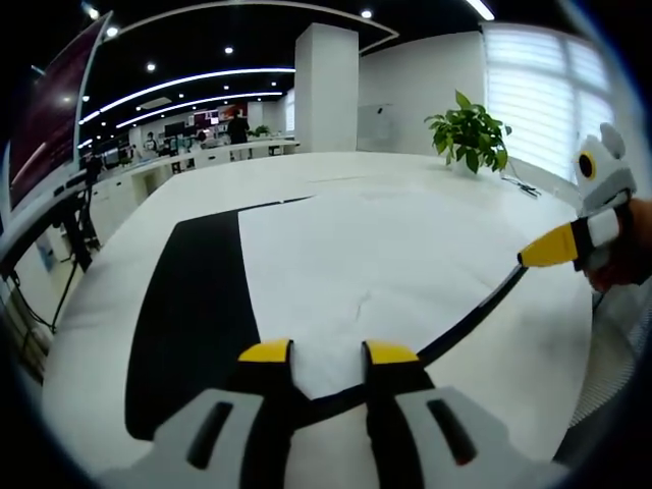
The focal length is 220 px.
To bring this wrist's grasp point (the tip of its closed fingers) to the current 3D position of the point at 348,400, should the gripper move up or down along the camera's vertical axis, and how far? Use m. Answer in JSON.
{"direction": "down", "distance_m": 0.024}

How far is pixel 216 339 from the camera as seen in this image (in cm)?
12.0

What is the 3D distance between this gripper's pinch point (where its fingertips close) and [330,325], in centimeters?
1.9

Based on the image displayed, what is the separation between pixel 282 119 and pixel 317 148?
14.896 feet

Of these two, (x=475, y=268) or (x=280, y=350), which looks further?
(x=475, y=268)

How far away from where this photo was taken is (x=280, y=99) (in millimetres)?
5770

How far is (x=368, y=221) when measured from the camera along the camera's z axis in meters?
0.266

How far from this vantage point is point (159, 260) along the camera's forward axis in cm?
19.6

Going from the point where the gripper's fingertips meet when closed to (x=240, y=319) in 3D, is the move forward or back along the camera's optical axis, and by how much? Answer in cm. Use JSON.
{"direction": "forward", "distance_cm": 2.2}

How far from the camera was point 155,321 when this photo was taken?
0.401ft

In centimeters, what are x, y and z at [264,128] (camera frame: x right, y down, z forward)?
(-163.0, -292.8, 472.6)

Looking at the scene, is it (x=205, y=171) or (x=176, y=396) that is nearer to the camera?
(x=176, y=396)

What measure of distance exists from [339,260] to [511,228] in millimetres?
338

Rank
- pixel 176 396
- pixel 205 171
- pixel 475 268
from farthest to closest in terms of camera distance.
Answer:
pixel 205 171 → pixel 475 268 → pixel 176 396

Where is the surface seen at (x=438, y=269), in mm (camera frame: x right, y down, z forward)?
(101, 24, 178)

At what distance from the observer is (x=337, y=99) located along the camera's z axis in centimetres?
241.7

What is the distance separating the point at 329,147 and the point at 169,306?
2922mm

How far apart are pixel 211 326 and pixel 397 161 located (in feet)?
3.139

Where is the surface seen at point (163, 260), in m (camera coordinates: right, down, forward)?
(-0.194, 0.019, 0.197)

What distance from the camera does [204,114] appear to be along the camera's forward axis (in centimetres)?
351.1

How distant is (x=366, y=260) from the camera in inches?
7.69

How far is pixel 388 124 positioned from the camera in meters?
2.809

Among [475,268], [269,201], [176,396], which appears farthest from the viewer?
[269,201]

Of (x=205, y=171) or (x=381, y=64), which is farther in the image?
(x=381, y=64)

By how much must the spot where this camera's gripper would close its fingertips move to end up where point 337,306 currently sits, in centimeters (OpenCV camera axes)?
(0.3, -1.4, 3.3)

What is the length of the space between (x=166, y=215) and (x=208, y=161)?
6.325ft

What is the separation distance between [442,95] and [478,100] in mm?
532
